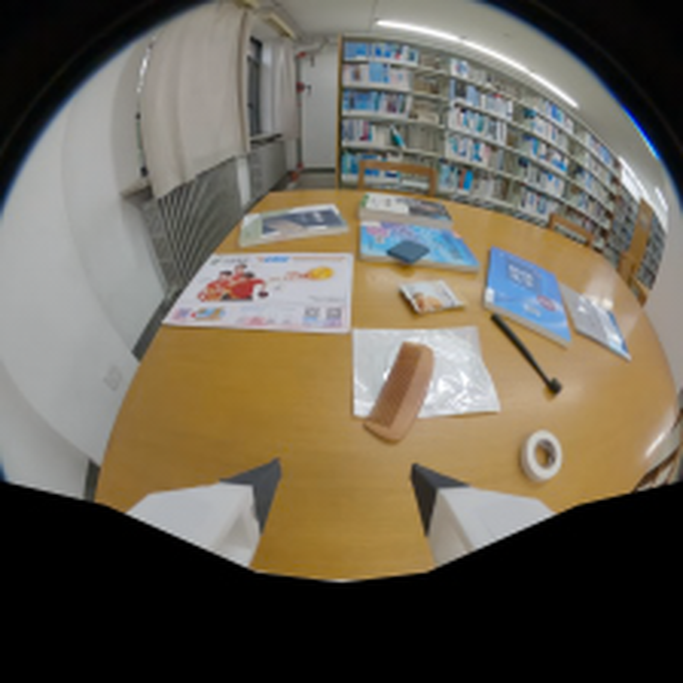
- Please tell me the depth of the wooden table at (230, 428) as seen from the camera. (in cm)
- about 26.6 cm
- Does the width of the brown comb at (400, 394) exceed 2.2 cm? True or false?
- true
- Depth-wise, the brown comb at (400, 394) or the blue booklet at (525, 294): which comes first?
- the brown comb
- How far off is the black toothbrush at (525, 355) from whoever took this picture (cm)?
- about 33.8 cm
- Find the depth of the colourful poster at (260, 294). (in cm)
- about 42.6 cm
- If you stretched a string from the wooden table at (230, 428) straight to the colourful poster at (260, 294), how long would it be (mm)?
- about 238 mm
